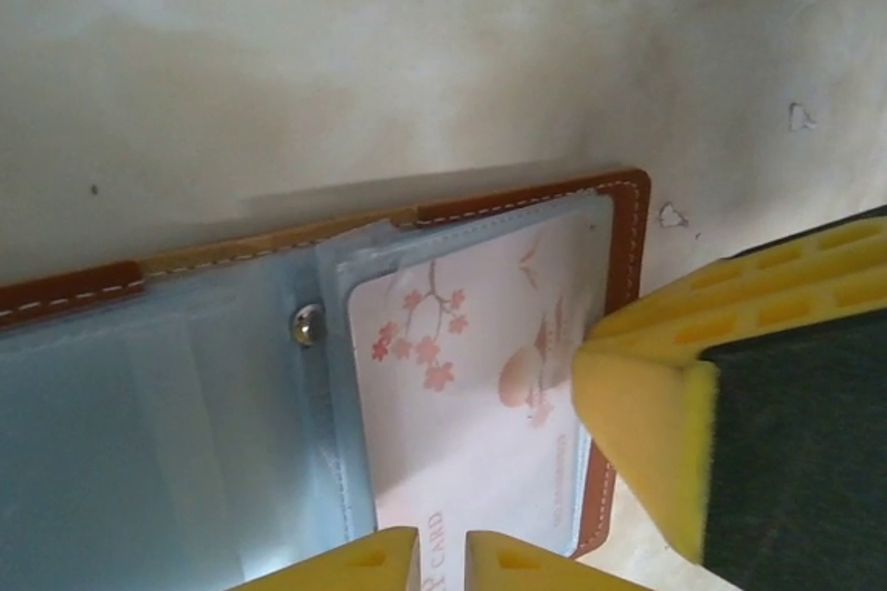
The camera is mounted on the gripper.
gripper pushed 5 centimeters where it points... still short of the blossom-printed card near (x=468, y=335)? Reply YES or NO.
NO
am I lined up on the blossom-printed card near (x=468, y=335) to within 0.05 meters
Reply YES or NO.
YES
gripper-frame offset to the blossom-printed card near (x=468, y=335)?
right by 0.4 centimeters, up by 2.6 centimeters, forward by 2.6 centimeters
